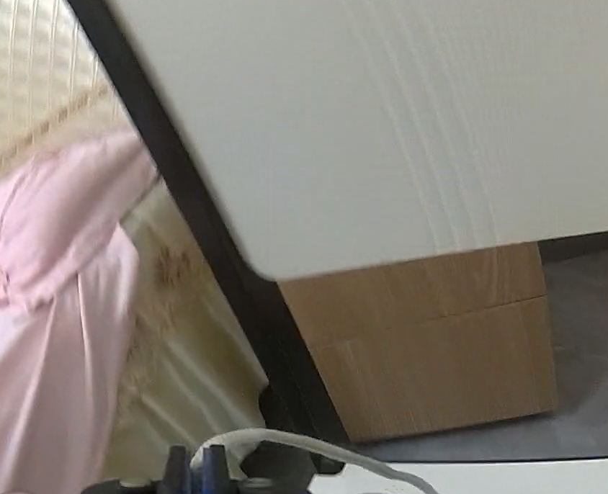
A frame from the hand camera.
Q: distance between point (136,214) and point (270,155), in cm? 52.2 centimeters
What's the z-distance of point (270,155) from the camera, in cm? 31.7 centimeters
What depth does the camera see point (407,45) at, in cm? 25.6 centimeters
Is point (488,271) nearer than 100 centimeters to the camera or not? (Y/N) Y
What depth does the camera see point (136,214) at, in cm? 78.4 centimeters
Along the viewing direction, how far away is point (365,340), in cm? 76.5 centimeters
